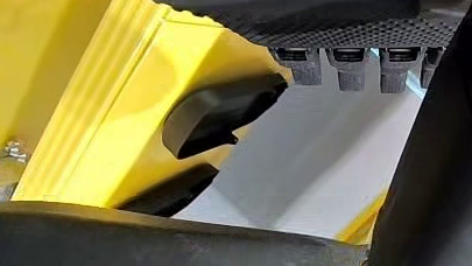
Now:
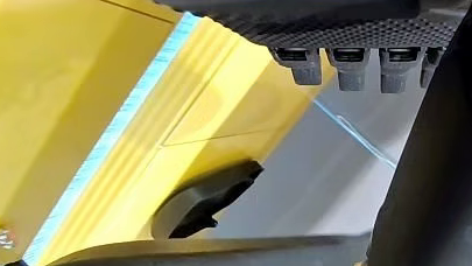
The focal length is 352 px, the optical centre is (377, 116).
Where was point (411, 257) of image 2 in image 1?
on the gripper
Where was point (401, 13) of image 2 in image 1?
on the gripper
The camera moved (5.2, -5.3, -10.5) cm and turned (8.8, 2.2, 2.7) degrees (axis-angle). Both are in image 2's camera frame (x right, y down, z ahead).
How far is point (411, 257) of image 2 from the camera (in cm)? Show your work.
Same point in image 1: it moves with the camera, so can't triangulate
Estimated depth ≈ 6.8 cm
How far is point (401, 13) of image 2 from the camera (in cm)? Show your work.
Same point in image 1: it moves with the camera, so can't triangulate
Estimated depth ≈ 6.7 cm
